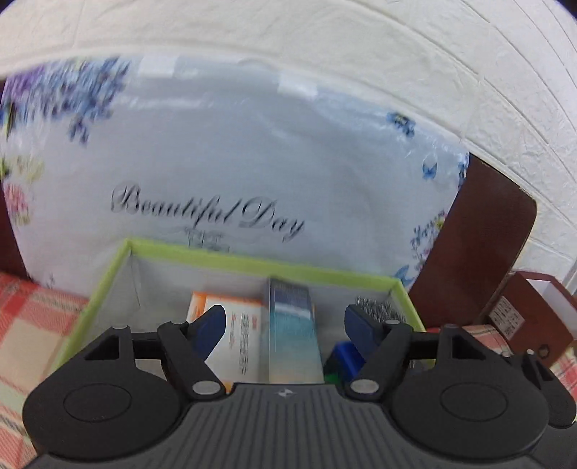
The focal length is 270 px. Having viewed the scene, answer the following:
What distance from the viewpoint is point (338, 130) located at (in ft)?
0.619

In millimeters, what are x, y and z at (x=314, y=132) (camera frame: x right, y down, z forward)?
(22, -83, 188)

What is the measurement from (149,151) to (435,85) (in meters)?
0.257

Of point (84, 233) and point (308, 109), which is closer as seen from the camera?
point (308, 109)

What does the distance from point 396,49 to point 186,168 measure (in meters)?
0.205

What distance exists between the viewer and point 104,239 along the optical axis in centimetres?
21.1

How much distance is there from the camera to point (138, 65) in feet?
0.466

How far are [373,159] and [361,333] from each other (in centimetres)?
14.5

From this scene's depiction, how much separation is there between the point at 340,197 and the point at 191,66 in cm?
15.7

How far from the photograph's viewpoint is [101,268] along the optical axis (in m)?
0.230

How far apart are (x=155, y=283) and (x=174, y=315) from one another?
0.145 ft

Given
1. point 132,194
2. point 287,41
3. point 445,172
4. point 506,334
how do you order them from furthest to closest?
1. point 506,334
2. point 445,172
3. point 132,194
4. point 287,41

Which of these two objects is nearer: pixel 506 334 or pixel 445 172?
pixel 445 172

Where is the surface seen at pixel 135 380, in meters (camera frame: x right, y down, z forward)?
(-0.040, 0.036, 0.057)

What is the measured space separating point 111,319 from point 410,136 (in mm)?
288

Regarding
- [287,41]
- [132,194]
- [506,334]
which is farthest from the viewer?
[506,334]

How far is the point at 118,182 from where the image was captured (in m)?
0.185

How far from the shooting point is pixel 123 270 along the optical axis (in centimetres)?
20.1

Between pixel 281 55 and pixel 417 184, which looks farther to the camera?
pixel 417 184

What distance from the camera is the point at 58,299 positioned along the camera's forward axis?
22.4 cm

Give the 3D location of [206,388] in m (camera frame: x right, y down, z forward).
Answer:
(-0.020, 0.037, 0.059)

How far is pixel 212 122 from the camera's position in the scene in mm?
174

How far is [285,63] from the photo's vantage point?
17.4cm
